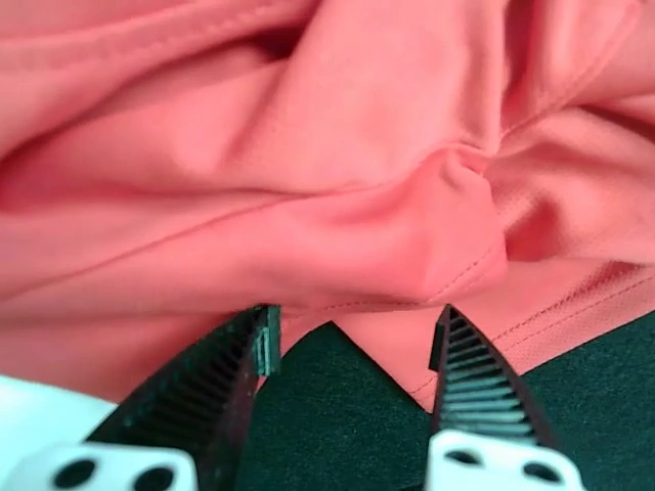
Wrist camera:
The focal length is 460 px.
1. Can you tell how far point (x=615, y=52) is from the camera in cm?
11.3 cm, roughly.
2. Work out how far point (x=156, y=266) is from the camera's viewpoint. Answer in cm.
Roughly 11.4 cm.
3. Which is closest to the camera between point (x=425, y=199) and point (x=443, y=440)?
point (x=443, y=440)
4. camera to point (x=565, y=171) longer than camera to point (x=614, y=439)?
no
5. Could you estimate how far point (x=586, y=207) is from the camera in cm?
13.6 cm from the camera.
